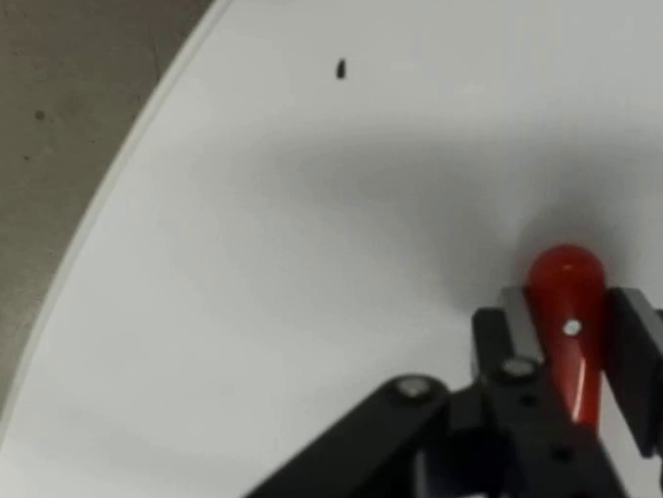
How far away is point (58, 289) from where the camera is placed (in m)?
0.171

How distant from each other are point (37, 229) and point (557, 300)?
92.1 cm

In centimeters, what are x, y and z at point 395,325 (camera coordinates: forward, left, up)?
(16.7, -1.5, -1.8)

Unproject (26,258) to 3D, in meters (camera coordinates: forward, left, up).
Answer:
(0.989, 0.386, -0.012)

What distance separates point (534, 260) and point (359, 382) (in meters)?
0.051

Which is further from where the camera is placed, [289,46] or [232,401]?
[232,401]

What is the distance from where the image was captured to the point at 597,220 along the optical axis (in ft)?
0.501

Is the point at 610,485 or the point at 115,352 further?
the point at 115,352

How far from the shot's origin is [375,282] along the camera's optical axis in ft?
0.536

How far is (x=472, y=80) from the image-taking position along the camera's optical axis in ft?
0.474

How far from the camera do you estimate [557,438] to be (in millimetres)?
97

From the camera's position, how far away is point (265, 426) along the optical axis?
180mm

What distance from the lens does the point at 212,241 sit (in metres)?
0.163

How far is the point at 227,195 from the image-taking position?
159 millimetres

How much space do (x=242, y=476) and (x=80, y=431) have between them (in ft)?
0.132

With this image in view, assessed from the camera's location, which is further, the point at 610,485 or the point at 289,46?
the point at 289,46

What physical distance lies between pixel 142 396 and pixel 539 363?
3.90 inches

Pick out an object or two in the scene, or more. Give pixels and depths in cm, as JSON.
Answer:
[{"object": "red handle", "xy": [569, 282], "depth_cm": 15.1}]
